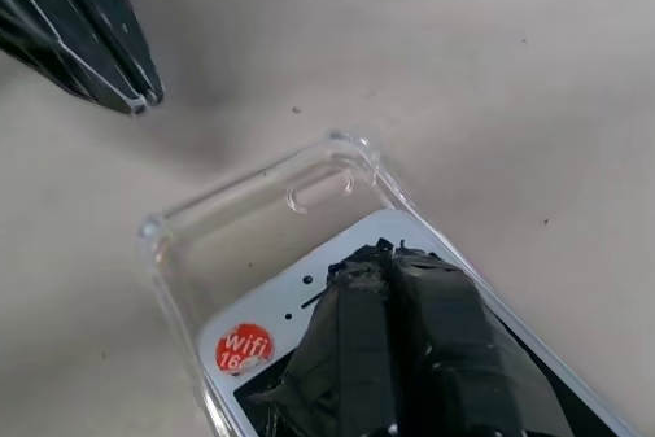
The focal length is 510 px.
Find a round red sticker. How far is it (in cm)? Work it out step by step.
Location: (248, 346)
Opposite edges: (215, 359), (271, 334)
Apparent span = √((271 - 215)² + (359 - 334)²) = 61 px
Actual span ≈ 1.2 cm
Distance from the camera = focal length · actual span / apparent span = 510 · 1.2 / 61 = 10.0 cm
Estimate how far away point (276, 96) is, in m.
0.134
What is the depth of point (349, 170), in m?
0.126
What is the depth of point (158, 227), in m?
0.119
